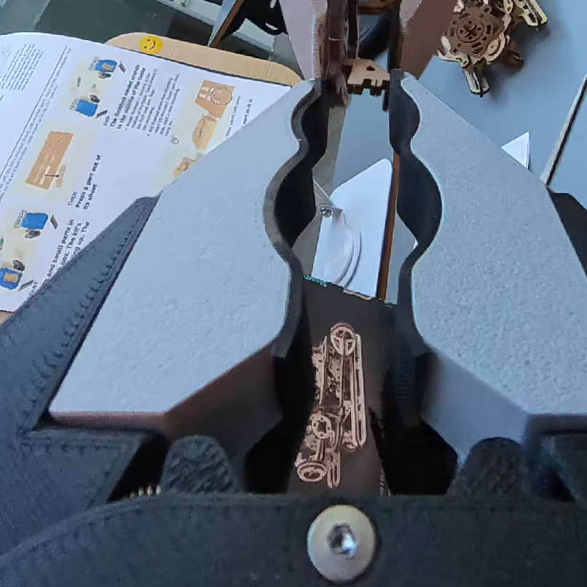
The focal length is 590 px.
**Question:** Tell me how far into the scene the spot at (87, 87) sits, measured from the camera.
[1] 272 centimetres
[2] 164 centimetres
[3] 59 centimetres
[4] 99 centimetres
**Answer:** [3] 59 centimetres

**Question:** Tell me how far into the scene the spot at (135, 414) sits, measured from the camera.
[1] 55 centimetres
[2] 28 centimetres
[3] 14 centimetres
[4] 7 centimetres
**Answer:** [4] 7 centimetres

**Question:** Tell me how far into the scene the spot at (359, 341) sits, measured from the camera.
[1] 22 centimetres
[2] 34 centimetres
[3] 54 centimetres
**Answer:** [3] 54 centimetres

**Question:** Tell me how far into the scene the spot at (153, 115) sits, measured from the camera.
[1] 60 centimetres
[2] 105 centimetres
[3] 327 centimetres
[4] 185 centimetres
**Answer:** [1] 60 centimetres

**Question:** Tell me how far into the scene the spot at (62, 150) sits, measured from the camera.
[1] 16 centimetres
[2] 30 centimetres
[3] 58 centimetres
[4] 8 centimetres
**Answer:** [3] 58 centimetres

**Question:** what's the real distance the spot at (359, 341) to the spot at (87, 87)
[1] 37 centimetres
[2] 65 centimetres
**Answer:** [1] 37 centimetres

